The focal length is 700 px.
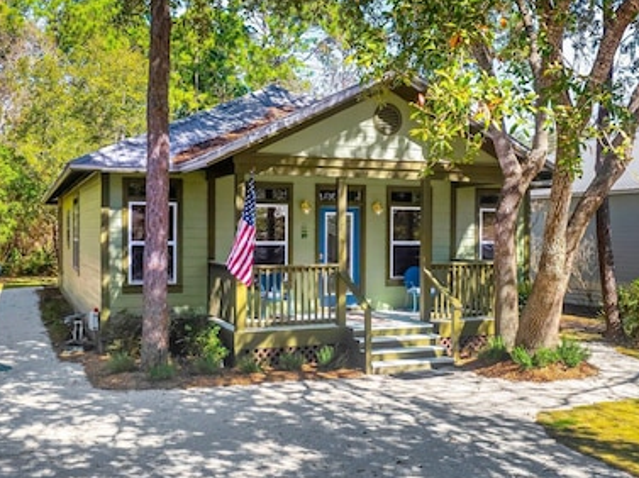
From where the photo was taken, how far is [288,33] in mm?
36527

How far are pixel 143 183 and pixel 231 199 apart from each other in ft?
5.36

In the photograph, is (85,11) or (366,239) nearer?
(366,239)

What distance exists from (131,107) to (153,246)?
20409 millimetres

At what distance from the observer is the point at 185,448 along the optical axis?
24.8ft

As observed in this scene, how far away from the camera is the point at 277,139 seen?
39.0 ft

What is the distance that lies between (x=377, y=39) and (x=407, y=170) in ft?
12.1

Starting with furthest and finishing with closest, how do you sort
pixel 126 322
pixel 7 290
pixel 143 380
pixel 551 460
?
pixel 7 290 > pixel 126 322 > pixel 143 380 > pixel 551 460

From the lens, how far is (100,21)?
1439 inches

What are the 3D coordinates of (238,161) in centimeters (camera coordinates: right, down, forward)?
(-132, -125, 1149)

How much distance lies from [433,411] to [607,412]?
2.25 meters

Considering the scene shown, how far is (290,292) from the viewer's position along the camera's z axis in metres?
12.7

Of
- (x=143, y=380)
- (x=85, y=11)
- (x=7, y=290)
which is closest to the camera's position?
(x=143, y=380)

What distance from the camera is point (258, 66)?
1451 inches

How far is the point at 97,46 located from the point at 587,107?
1016 inches

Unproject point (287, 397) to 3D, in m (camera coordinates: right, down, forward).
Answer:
(-0.45, 2.22, 9.89)

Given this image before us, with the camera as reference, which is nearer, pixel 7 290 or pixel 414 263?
pixel 414 263

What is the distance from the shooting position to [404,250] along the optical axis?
1467 centimetres

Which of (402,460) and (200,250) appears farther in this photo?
(200,250)

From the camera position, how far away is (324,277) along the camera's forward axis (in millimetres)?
12481

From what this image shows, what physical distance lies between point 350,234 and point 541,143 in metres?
4.49

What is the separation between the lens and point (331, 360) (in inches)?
477

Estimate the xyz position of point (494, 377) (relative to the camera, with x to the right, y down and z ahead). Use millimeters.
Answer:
(2762, 2183, 11035)
